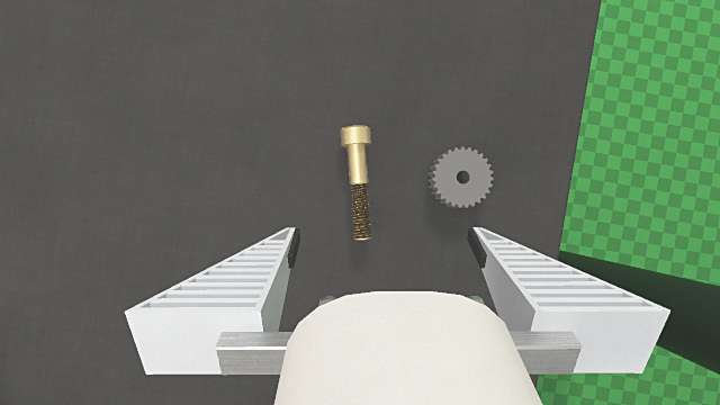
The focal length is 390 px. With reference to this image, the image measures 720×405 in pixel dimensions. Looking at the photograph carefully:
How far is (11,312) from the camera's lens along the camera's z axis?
0.21m

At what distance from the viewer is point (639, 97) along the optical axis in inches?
33.34

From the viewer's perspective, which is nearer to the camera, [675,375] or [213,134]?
[213,134]

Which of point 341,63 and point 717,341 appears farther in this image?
point 717,341

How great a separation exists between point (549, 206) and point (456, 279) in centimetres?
6.4

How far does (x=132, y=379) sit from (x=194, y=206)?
97mm

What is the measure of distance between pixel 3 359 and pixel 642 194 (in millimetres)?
1028

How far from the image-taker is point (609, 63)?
846 millimetres

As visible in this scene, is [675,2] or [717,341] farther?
[675,2]

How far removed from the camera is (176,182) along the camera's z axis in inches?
8.20

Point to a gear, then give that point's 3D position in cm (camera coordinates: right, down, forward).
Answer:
(469,173), at (5.5, -1.4, 19.8)

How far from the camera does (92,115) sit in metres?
0.21

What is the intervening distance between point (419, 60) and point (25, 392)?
273 mm

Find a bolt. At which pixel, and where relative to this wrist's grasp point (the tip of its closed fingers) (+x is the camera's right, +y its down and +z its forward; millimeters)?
[358, 176], offset (-10, -26, 40)

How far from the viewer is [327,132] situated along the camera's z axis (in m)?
0.21

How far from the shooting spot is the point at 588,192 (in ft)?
2.77

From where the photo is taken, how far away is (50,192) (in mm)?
207

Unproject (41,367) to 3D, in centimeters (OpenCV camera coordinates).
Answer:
(-16.8, 8.7, 20.7)

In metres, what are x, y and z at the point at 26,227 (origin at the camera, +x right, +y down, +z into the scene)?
(-0.176, 0.013, 0.207)
